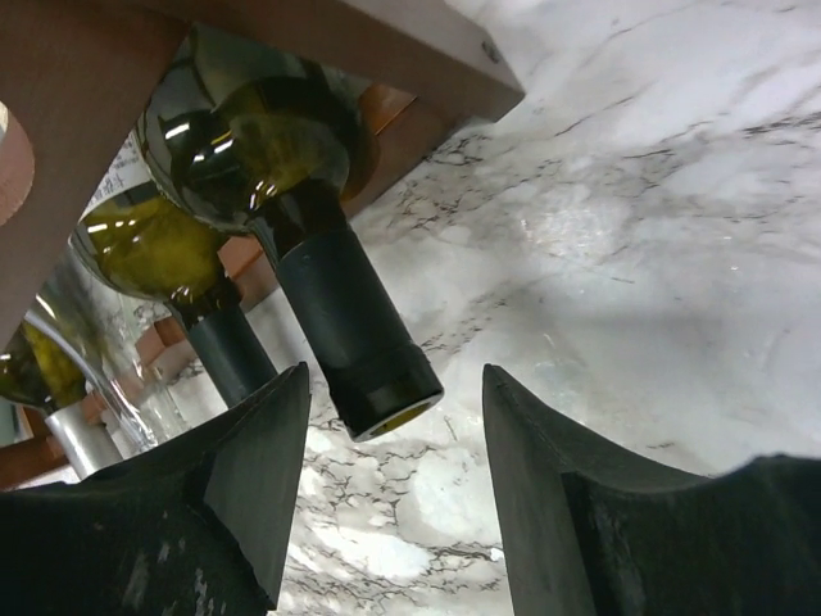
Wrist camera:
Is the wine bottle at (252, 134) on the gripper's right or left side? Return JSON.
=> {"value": "left"}
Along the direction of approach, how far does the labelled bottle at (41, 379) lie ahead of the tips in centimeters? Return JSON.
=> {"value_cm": 10.3}
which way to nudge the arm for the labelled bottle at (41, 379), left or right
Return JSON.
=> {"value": "left"}
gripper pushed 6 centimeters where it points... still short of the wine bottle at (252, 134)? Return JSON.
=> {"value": false}
